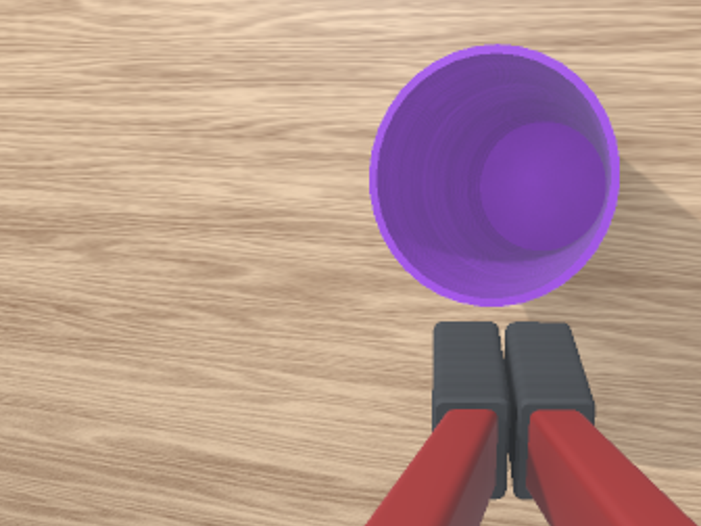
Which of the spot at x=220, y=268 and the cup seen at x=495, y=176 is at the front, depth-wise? the cup seen at x=495, y=176
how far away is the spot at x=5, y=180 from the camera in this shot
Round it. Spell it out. fifty-one centimetres
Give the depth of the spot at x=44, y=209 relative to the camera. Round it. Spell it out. fifty centimetres
